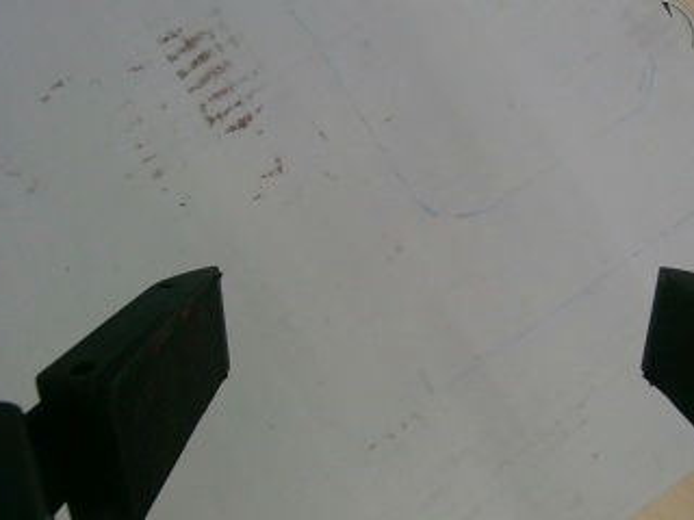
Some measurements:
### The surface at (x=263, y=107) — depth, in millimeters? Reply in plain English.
The camera is separated from the surface at (x=263, y=107) by 279 mm.

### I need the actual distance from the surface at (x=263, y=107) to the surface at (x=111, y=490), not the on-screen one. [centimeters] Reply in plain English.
In the real scene, the surface at (x=263, y=107) and the surface at (x=111, y=490) are separated by 24.6 cm, point to point.

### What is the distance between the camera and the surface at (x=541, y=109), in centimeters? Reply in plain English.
Relative to the camera, the surface at (x=541, y=109) sits at a depth of 27.7 cm.

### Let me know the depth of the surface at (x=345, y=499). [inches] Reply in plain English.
Seen from the camera, the surface at (x=345, y=499) lies at a depth of 10.3 in.

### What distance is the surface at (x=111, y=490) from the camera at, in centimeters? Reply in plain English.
The depth of the surface at (x=111, y=490) is 6.5 cm.

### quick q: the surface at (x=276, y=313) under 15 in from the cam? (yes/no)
yes

